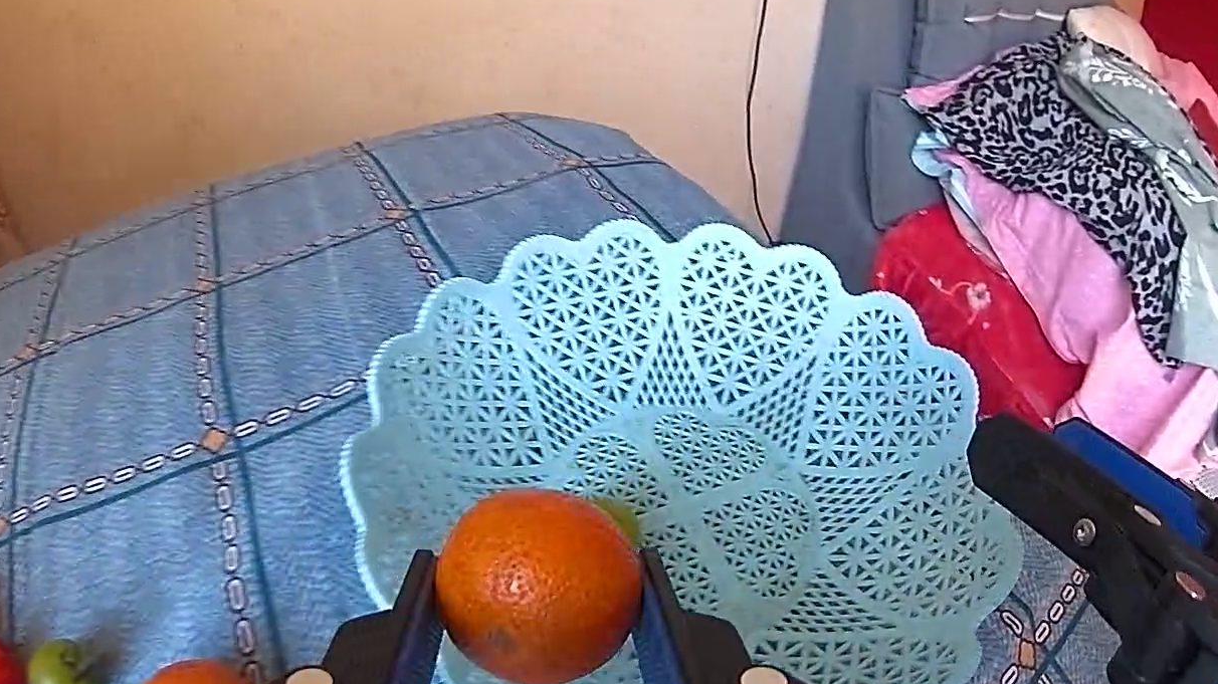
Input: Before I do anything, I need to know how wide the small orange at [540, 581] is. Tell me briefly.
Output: Edge to edge, the small orange at [540, 581] spans 0.035m.
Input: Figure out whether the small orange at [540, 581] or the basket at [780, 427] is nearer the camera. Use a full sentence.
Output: The nearer to the camera, of the basket at [780, 427] and the small orange at [540, 581], is the small orange.
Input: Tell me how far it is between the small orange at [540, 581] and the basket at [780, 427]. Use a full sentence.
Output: The direct distance between the small orange at [540, 581] and the basket at [780, 427] works out to 0.176m.
